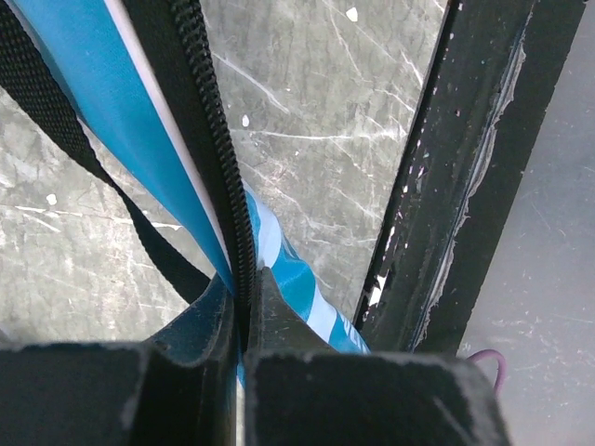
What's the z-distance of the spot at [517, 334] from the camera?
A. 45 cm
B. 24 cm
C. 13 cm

A.

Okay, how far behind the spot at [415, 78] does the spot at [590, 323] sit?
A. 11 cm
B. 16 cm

B.

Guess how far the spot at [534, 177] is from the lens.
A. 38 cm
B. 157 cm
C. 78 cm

A.

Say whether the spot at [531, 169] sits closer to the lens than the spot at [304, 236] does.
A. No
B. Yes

A.

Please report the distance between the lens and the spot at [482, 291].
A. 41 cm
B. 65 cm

A.

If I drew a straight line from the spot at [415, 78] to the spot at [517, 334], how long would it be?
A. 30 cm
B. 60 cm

A.

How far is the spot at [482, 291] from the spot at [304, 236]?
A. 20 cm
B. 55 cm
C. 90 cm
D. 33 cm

A.

